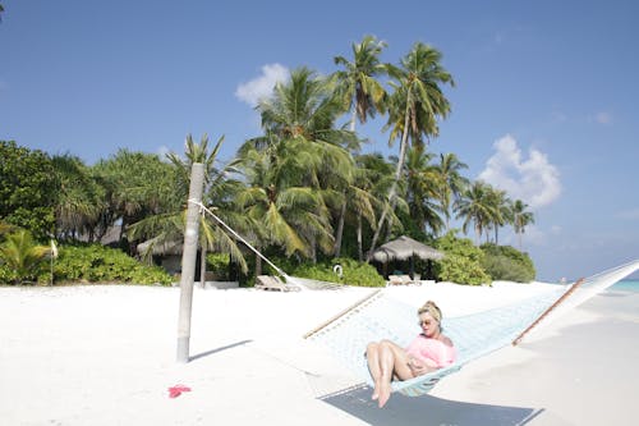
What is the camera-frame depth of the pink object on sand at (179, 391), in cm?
293.8
